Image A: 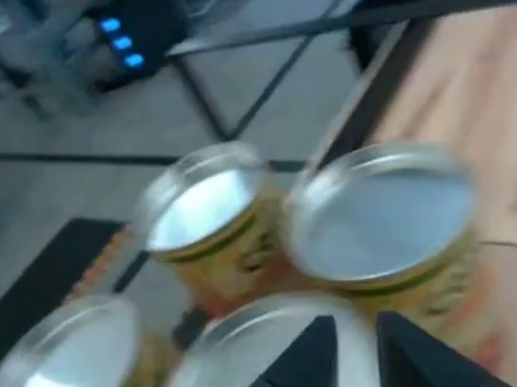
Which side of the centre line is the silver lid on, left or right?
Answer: right
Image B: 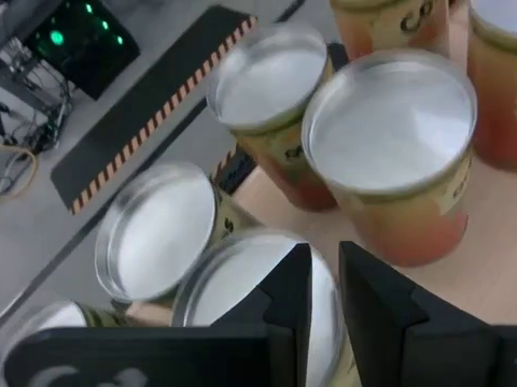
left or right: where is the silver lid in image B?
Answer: left
